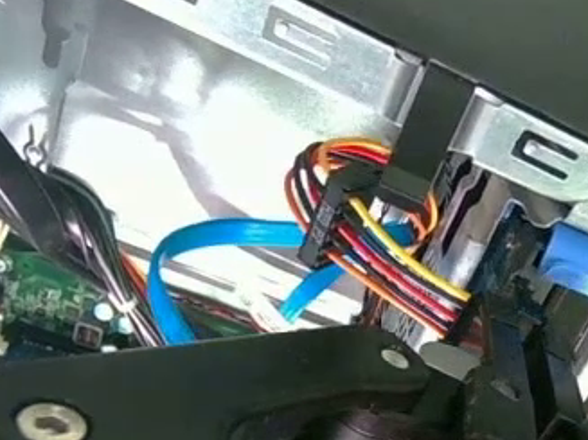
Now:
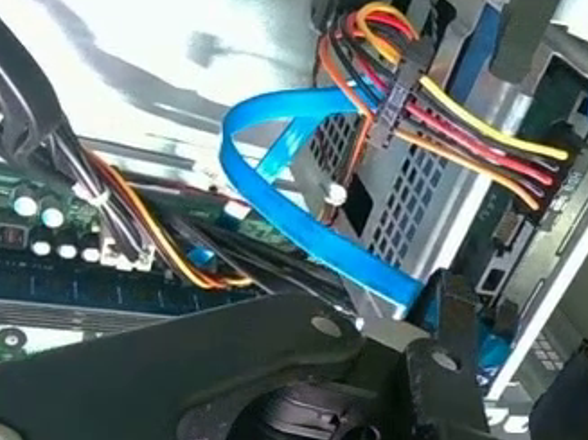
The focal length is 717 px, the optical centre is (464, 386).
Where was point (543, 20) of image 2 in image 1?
[440, 147]
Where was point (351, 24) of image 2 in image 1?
[314, 155]
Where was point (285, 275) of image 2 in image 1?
hidden
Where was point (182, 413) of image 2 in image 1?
on the gripper
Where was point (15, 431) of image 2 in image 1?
on the gripper
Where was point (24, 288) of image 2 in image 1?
hidden
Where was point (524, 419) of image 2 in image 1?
out of view
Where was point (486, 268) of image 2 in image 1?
hidden
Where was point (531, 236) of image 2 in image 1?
hidden
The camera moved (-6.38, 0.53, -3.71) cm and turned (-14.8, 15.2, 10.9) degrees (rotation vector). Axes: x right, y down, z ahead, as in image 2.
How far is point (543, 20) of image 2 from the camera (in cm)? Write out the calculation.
In image 1: (440, 147)
Lens distortion: small
Without the rotation = (440, 147) rotated by (14.8, -15.2, -10.9) degrees = (151, -75)
Disparity in x = 151 − 543 = -392 px
Pixels from centre = 151 − 464 = -313 px
Depth = (focal length × move right − pixels from centre × move ahead) ÷ disparity = (717 × (-6.38) − (-313) × (-3.71)) ÷ (-392) = (-4574.46 − 1161.23) ÷ (-392) = -5735.69 ÷ (-392) = 14.6 cm
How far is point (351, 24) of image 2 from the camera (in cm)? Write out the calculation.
In image 1: (314, 155)
Lens distortion: small
Without the rotation = (314, 155) rotated by (14.8, -15.2, -10.9) degrees = (-13, -53)
Disparity in x = -13 − 351 = -364 px
Pixels from centre = -13 − 464 = -477 px
Depth = (focal length × move right − pixels from centre × move ahead) ÷ disparity = (717 × (-6.38) − (-477) × (-3.71)) ÷ (-364) = (-4574.46 − 1769.67) ÷ (-364) = -6344.13 ÷ (-364) = 17.4 cm
